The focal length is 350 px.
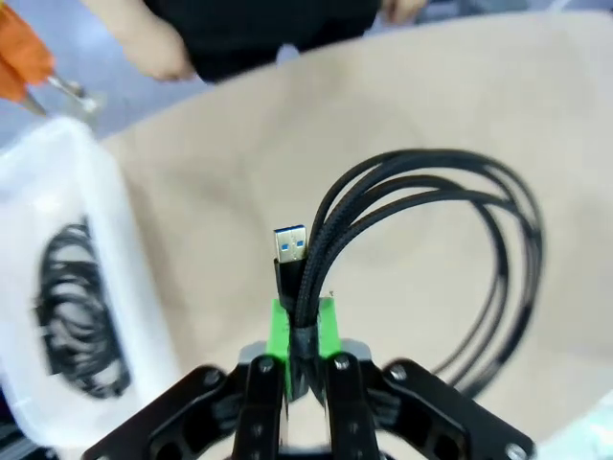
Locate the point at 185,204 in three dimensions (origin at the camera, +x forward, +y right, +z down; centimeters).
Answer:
(38.7, -14.0, -3.7)

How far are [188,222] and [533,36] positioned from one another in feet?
1.80

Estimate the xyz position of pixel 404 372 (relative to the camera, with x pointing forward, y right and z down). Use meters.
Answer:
(0.099, 0.031, 0.042)

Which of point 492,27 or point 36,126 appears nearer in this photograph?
point 492,27

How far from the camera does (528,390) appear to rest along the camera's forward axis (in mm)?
351

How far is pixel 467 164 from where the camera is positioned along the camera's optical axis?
162mm

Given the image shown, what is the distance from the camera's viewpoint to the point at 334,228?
0.14 meters

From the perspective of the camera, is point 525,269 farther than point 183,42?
No

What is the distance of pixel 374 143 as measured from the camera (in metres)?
0.38

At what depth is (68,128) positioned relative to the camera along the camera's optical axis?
284mm

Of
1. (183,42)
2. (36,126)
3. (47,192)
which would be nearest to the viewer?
(47,192)

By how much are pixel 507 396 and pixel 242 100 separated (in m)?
0.49

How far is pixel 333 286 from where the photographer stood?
14.66 inches

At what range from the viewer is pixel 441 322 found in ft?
1.19

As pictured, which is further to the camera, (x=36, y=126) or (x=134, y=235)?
(x=36, y=126)

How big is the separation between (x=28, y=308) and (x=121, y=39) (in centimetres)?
40.8

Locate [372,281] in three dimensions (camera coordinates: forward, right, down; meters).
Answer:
(0.370, 0.072, 0.049)

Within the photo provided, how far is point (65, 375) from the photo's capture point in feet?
1.10

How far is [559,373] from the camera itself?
349mm

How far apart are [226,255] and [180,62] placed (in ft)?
0.98

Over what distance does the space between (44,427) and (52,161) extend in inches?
16.53

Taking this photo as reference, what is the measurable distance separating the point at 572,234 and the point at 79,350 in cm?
64.1

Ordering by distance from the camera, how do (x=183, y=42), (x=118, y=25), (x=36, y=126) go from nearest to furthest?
(x=118, y=25) < (x=183, y=42) < (x=36, y=126)
